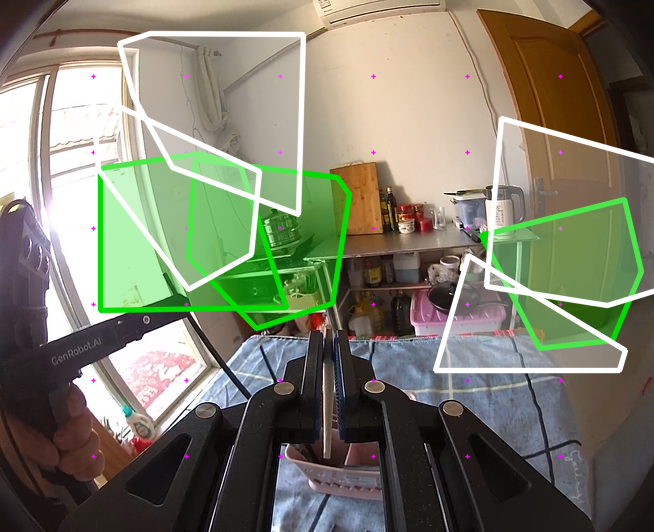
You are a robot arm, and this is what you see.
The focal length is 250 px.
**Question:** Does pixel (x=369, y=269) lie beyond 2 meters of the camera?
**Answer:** Nope

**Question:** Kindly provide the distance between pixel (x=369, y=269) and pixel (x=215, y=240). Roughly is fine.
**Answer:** The Euclidean distance from pixel (x=369, y=269) to pixel (x=215, y=240) measures 1.0 meters.

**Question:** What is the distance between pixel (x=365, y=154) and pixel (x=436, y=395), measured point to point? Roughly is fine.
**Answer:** The actual distance between pixel (x=365, y=154) and pixel (x=436, y=395) is close to 1.4 meters.

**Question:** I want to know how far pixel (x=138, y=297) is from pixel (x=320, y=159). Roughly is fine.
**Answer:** The Euclidean distance from pixel (x=138, y=297) to pixel (x=320, y=159) measures 3.7 meters.

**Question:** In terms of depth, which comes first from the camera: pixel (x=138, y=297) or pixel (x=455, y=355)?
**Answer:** From the camera's viewpoint, the closer of pixel (x=138, y=297) and pixel (x=455, y=355) is pixel (x=455, y=355).

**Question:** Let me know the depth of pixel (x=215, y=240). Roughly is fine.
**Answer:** Pixel (x=215, y=240) appears at a camera distance of 1.5 meters.

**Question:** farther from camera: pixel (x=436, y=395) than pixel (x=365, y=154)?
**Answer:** Nope

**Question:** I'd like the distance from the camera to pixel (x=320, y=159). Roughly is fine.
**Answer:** The camera is separated from pixel (x=320, y=159) by 1.5 meters.

